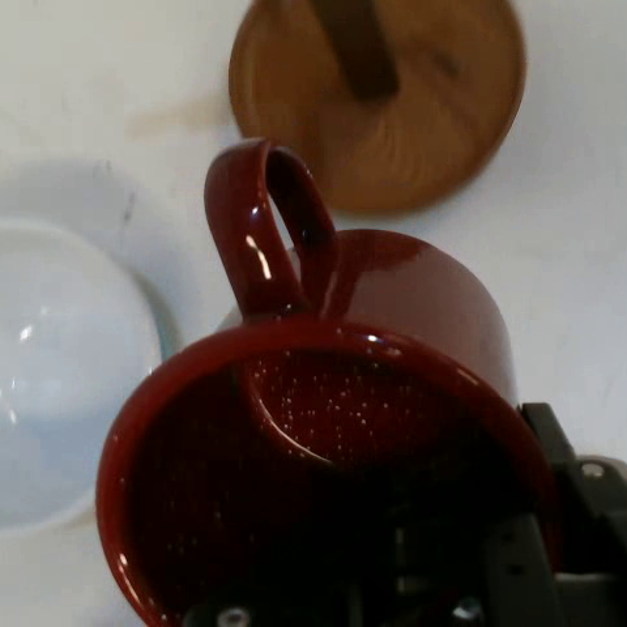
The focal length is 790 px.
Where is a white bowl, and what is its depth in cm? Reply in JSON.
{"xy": [30, 371], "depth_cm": 42.1}
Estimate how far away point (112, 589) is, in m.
0.404
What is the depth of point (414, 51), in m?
0.395
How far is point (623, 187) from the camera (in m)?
0.381
